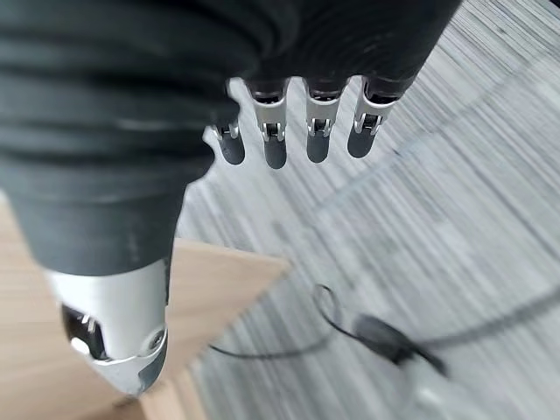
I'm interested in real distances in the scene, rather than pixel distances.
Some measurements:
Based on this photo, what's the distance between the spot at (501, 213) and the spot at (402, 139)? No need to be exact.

0.24 m

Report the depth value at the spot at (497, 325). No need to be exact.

0.51 m

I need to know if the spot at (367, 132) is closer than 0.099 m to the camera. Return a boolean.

false

